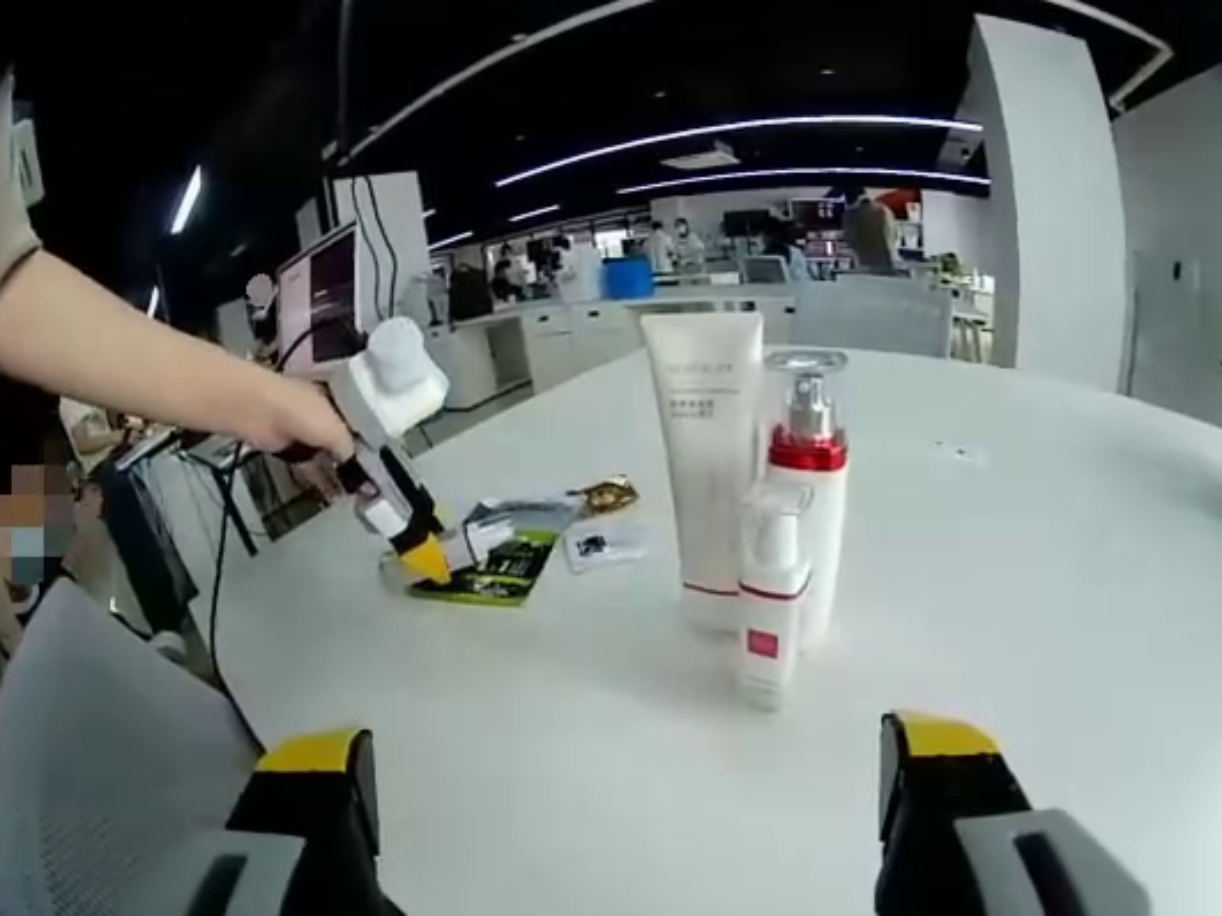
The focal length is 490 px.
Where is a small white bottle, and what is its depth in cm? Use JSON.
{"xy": [776, 571], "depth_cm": 19.1}
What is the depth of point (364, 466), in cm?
29.3
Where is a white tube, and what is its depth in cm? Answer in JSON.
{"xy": [705, 353], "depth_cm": 22.0}
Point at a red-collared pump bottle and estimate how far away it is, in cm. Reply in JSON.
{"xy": [806, 436], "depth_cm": 21.0}
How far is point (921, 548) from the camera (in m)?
0.328
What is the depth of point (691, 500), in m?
0.254
